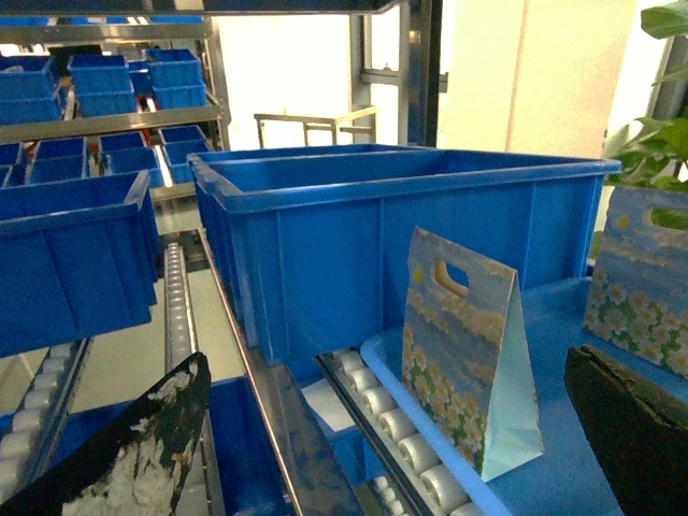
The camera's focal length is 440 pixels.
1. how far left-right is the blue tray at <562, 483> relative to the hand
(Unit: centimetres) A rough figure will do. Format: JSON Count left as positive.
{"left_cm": -14}
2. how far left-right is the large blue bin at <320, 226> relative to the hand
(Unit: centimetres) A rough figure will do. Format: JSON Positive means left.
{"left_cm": 4}
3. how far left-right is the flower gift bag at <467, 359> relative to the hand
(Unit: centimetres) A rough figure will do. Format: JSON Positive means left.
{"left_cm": -7}
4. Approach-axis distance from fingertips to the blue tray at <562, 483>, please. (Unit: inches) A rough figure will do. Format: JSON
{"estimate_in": 4}
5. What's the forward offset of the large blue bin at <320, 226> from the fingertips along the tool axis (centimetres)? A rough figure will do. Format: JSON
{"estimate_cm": 29}
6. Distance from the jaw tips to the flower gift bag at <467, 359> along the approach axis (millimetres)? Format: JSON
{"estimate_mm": 157}
